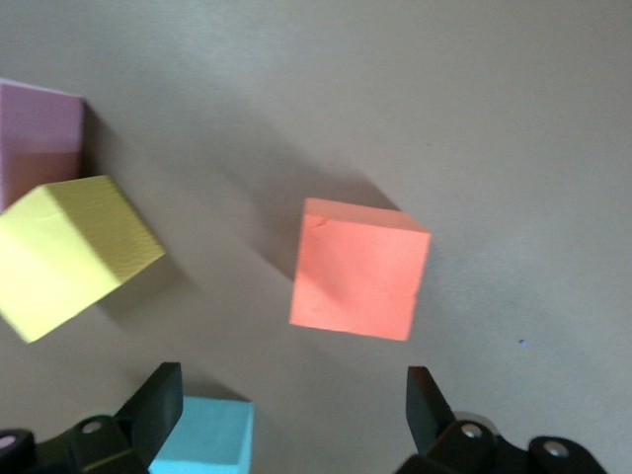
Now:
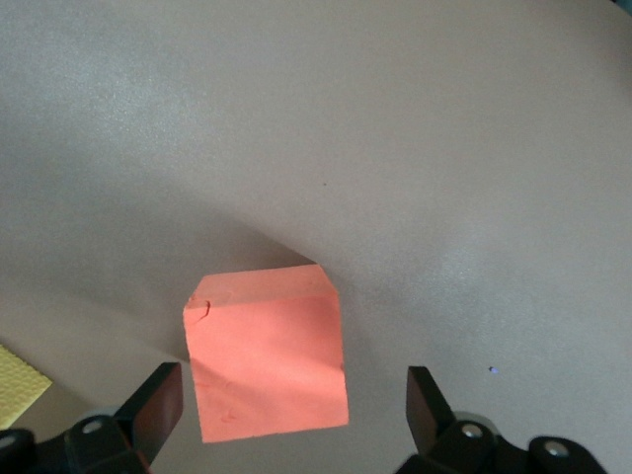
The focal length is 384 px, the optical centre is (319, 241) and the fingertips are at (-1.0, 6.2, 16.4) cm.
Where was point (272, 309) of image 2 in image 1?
[373, 234]
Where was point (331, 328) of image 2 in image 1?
[414, 262]
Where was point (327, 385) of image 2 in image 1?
[399, 305]
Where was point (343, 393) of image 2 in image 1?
[409, 315]
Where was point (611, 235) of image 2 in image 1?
out of view
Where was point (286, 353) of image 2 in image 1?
[374, 271]
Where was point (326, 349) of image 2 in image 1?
[406, 276]
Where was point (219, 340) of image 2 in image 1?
[326, 246]
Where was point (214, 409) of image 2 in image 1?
[306, 299]
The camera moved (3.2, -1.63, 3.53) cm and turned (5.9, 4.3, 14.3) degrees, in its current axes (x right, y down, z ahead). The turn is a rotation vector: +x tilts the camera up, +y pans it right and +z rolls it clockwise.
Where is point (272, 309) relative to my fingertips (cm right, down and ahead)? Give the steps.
Same point in image 1: (373, 234)
Lens distortion: small
Corrected for the turn = (373, 234) rotated by (-5.9, -4.3, -14.3) degrees = (346, 264)
Disparity in x = 346 - 272 = 74 px
Pixels from centre = 346 - 319 = 27 px
Depth = (focal length · move right - pixels from centre · move ahead) / disparity = (384 · 3.2 - 27 · 3.53) / 74 = (1228.8 - 95.31) / 74 = 1133.49 / 74 = 15.3 cm
Right of the camera = (x - centre x) · depth / focal length = (272 - 319) · 15.3 / 384 = -1.9 cm
Down from the camera = (y - centre y) · depth / focal length = (309 - 241) · 15.3 / 384 = 2.7 cm
Offset = (right, down, depth) - fingertips = (-1.9, 2.7, 15.3) - (-1.0, 6.2, 16.4) = (-0.9, -3.5, -1.1) cm
Between the fingers? no
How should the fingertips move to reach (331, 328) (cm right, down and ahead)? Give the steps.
Same point in image 1: (414, 262)
Lens distortion: small
Corrected for the turn = (414, 262) rotated by (-5.9, -4.3, -14.3) degrees = (392, 280)
Disparity in x = 392 - 331 = 61 px
Pixels from centre = 392 - 319 = 73 px
Depth = (focal length · move right - pixels from centre · move ahead) / disparity = (384 · 3.2 - 73 · 3.53) / 61 = (1228.8 - 257.69) / 61 = 971.11 / 61 = 15.9 cm
Right of the camera = (x - centre x) · depth / focal length = (331 - 319) · 15.9 / 384 = 0.5 cm
Down from the camera = (y - centre y) · depth / focal length = (328 - 241) · 15.9 / 384 = 3.6 cm
Offset = (right, down, depth) - fingertips = (0.5, 3.6, 15.9) - (-1.0, 6.2, 16.4) = (1.5, -2.6, -0.5) cm
Between the fingers? no
